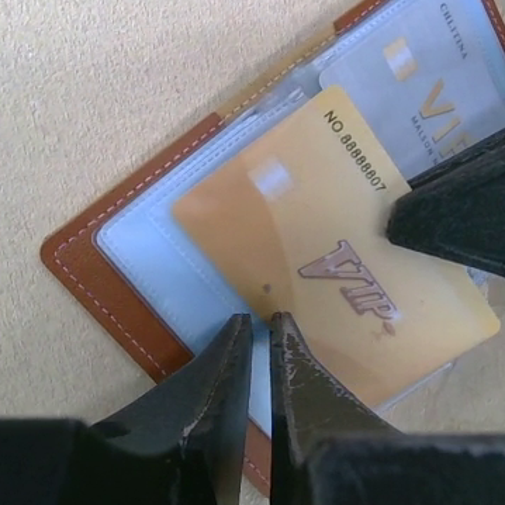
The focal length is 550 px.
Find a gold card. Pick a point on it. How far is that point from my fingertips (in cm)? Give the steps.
Where the fingertips would meet: at (259, 324), depth ≈ 14.8 cm
Gold card: at (287, 220), depth ≈ 14.3 cm
Forward = object depth − fingertip depth = 14.3 − 14.8 = -0.5 cm
Right of the fingertips ≈ 0.8 cm
Down from the fingertips ≈ -2.8 cm
Distance = √(forward² + right² + down²) = √((-0.5)² + 0.8² + (-2.8)²) = 3.0 cm
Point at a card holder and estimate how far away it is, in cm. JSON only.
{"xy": [121, 256], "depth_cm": 13.8}
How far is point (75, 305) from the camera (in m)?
0.139
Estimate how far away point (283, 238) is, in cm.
14.4
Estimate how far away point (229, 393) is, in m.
0.093
